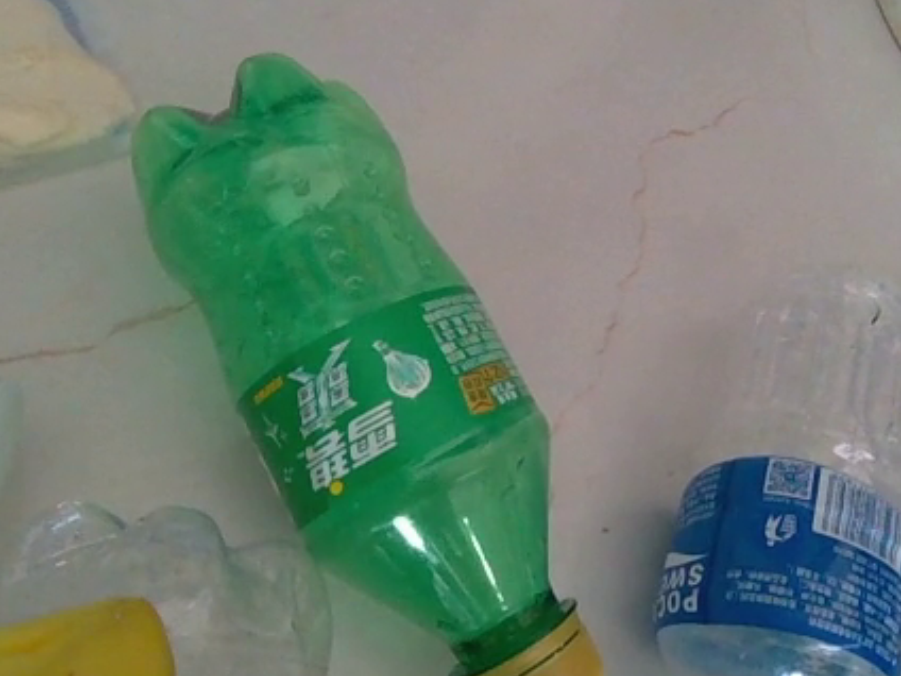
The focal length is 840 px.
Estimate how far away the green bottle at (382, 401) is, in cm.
17.5
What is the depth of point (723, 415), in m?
0.24
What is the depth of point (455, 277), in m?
0.19
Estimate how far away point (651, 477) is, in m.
0.26
